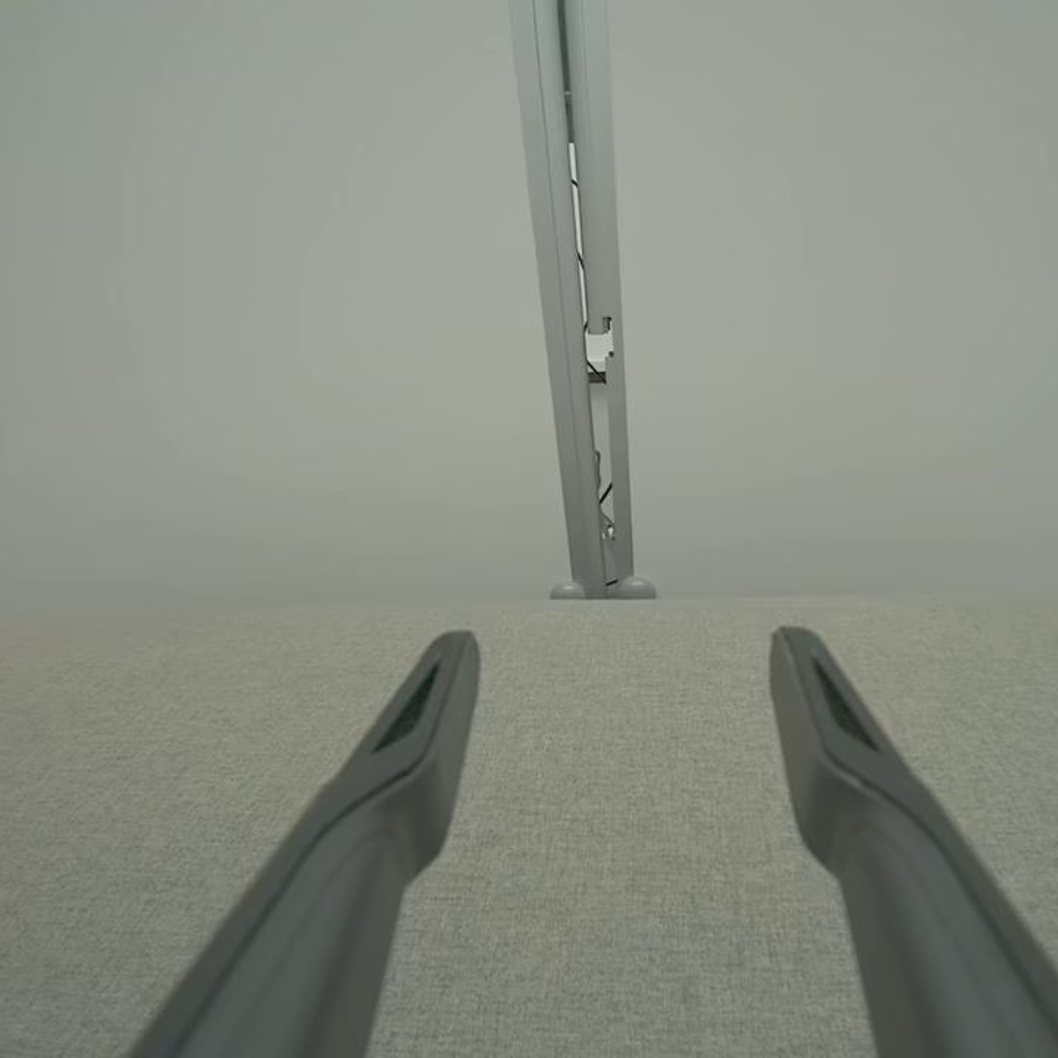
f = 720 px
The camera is 199 mm above the tabletop.
